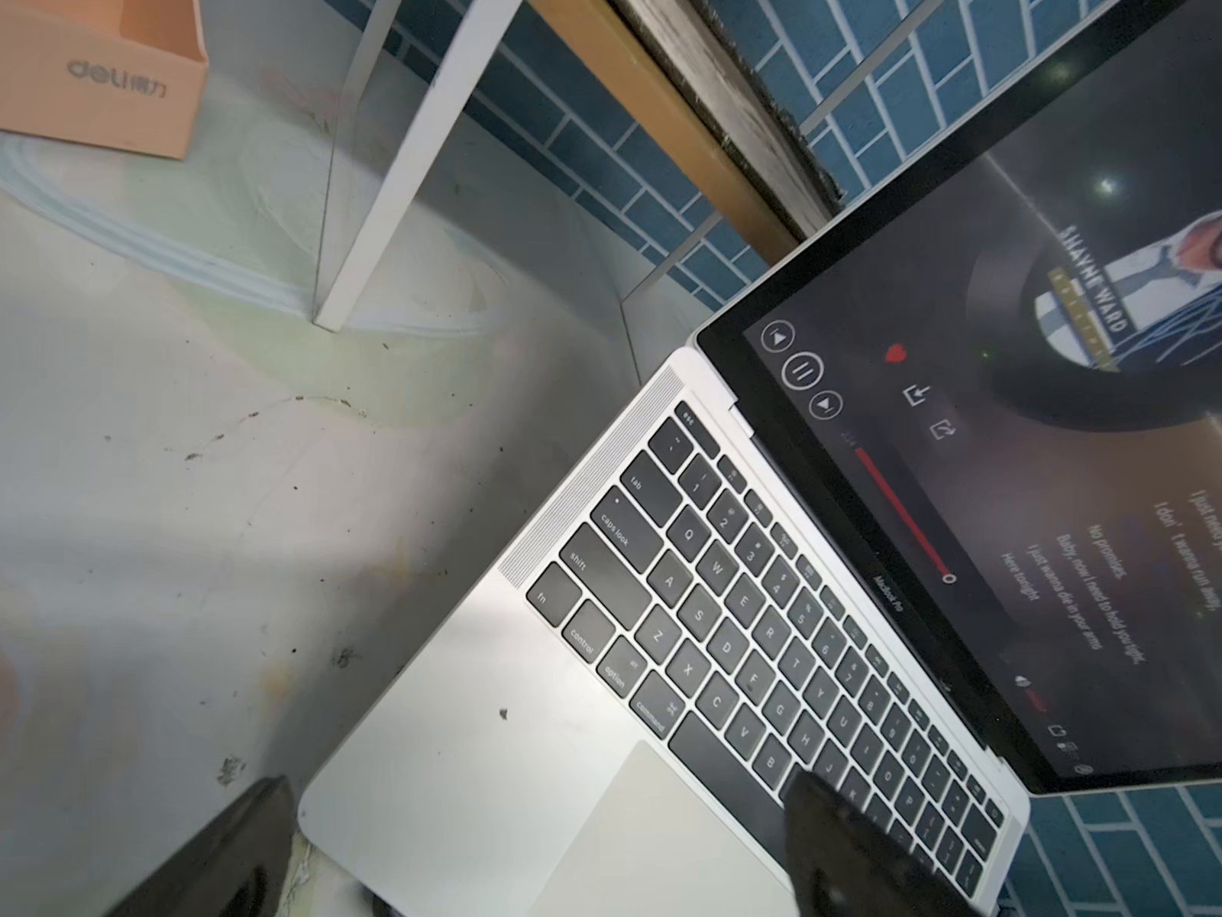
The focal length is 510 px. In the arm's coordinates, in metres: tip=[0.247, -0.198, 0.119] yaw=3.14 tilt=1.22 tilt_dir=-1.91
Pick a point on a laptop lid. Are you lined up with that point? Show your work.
Laptop lid: at (1003, 371)
Going straight down, the gripper lands at: (332, 813)
Gap right in the picture ≈ 0.146 m
Gap up in the picture ≈ 0.127 m
Picture right, in the arm's axes = (cos(yaw), sin(yaw)) = (cos(3.14), sin(3.14)) = (-1.000, 0.002)
Picture up, in the arm's axes = (-sin(yaw), cos(yaw)) = (-0.002, -1.000)
Move = gap right × picture right + gap up × picture up = 0.146 × (-1.000, 0.002) + 0.127 × (-0.002, -1.000) = (-0.146, -0.127) m
New position = tip + move = (0.247, -0.198) + (-0.146, -0.127) = (0.101, -0.325) m
Length of the move = √((-0.146)² + (-0.127)²) = 0.194 m
Lined up (within 0.02 m)? 0.194 ≥ 0.02, so no
